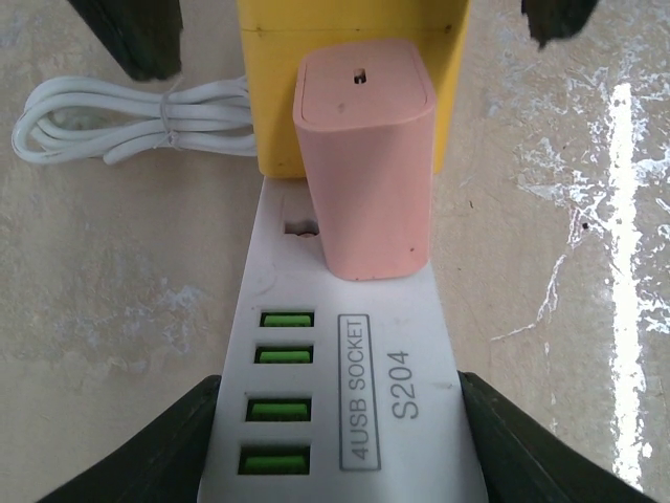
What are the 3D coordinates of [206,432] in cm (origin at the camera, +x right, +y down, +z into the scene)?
(-2.4, 3.3, 7.4)

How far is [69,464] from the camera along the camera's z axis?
25.7cm

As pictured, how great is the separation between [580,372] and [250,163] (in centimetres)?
20.8

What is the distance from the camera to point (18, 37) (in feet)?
0.992

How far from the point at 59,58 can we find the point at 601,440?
40.9cm

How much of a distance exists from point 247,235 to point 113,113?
0.131 meters

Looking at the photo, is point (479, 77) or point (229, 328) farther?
point (229, 328)

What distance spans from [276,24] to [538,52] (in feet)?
0.559

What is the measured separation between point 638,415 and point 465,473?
16.8 centimetres

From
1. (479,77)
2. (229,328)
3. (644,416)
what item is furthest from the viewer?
(229,328)

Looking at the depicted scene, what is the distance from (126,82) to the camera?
27.4 cm

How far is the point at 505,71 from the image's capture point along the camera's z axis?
215 mm

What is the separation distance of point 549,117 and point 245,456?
212 millimetres

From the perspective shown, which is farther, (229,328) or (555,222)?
(229,328)

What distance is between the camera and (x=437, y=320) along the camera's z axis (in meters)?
0.094

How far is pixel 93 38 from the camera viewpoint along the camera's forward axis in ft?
0.936

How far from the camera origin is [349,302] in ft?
0.323

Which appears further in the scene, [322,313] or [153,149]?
[153,149]

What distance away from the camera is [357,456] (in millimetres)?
73

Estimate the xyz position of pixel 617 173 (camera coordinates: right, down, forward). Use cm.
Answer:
(13.8, -3.9, 19.8)

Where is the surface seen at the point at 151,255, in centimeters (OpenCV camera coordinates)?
(-11.7, 0.1, 25.7)

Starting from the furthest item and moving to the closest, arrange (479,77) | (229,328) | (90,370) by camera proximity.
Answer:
(90,370) → (229,328) → (479,77)

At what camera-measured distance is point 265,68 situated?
0.357 feet
